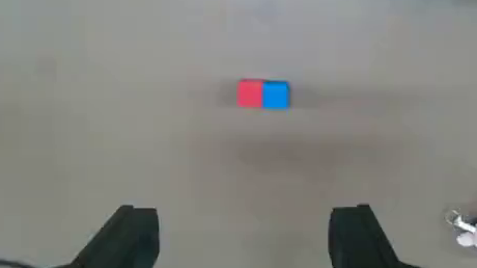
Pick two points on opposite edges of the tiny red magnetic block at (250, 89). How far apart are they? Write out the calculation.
Real size ≈ 4.0 cm
Edges: (250, 79), (250, 107)
Size in pixels = 107 - 79 = 28 px
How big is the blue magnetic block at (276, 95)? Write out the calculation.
Real size ≈ 3.8 cm
Edges: (276, 81), (276, 108)
Size in pixels = 108 - 81 = 27 px
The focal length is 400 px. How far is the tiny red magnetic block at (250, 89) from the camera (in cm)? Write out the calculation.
Depth = focal length * real size / size in pixels = 400 * 4.0 / 28 = 57.1 cm
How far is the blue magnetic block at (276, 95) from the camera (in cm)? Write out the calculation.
Depth = focal length * real size / size in pixels = 400 * 3.8 / 27 = 56.3 cm
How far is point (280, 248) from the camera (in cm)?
64.9
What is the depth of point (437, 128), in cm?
60.1
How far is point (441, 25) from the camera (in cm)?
57.5
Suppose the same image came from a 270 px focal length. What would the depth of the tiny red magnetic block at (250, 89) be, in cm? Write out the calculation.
Depth = focal length * real size / size in pixels = 270 * 4.0 / 28 = 38.6 cm
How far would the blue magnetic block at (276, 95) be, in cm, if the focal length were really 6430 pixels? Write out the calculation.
Depth = focal length * real size / size in pixels = 6430 * 3.8 / 27 = 905.0 cm
